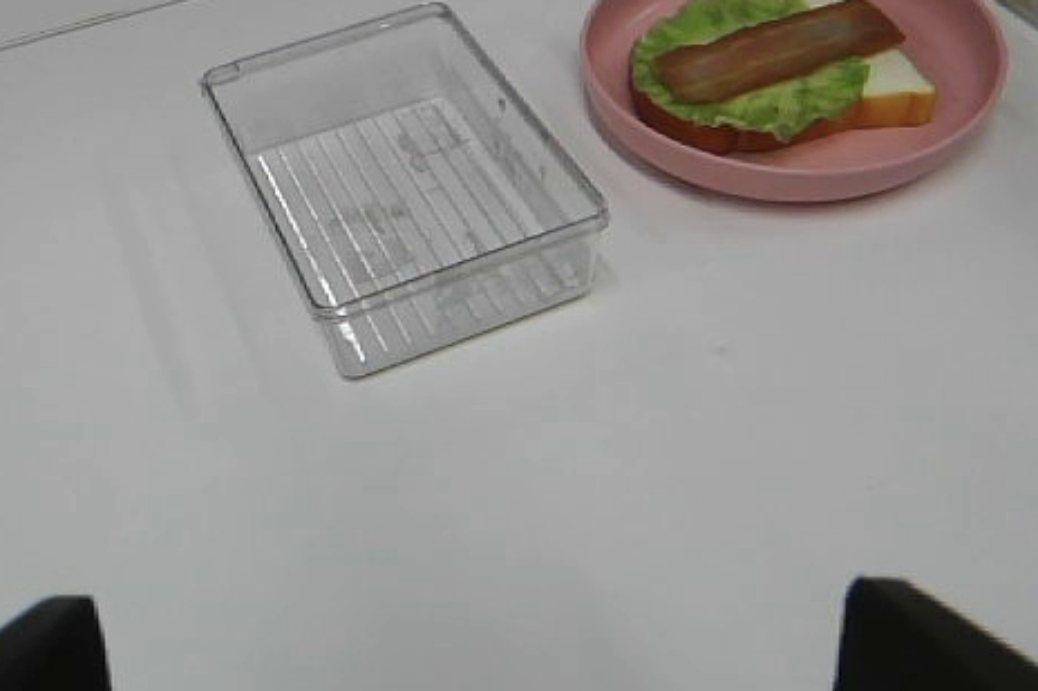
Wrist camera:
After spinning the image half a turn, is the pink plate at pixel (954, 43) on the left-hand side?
yes
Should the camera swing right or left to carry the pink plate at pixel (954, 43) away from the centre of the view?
left
